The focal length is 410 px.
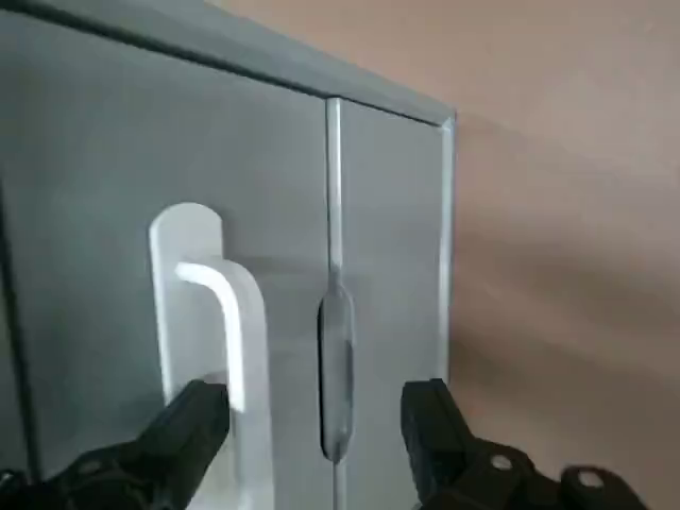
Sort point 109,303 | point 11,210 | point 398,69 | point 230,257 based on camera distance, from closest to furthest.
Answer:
point 11,210 < point 109,303 < point 230,257 < point 398,69

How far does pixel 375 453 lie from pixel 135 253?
0.222 metres

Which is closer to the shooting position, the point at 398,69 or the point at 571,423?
the point at 571,423

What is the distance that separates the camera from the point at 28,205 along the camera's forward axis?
11.2 centimetres

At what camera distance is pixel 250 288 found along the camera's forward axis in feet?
0.463

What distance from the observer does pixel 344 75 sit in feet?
0.691

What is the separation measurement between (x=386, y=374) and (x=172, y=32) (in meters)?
0.234

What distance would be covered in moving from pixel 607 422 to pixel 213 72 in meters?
0.348

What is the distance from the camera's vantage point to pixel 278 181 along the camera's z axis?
188 millimetres

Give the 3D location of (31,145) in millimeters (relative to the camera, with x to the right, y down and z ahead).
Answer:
(-85, -31, 111)

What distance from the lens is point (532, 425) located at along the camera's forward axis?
13.25 inches

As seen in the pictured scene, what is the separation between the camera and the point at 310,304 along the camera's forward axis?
0.703ft

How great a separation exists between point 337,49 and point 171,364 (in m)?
0.348

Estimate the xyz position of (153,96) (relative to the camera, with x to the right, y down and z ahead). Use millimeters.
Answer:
(-64, -55, 138)

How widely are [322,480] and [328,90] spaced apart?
216 millimetres

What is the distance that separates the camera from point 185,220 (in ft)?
0.488

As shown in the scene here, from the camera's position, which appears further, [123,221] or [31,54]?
[123,221]

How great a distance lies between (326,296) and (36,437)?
0.137 metres

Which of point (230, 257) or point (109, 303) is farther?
point (230, 257)

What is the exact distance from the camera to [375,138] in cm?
25.0

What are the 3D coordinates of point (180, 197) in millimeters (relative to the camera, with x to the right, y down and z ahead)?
(-59, -23, 149)

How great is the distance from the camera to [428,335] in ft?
1.114

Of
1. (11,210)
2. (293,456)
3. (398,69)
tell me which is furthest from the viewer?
(398,69)
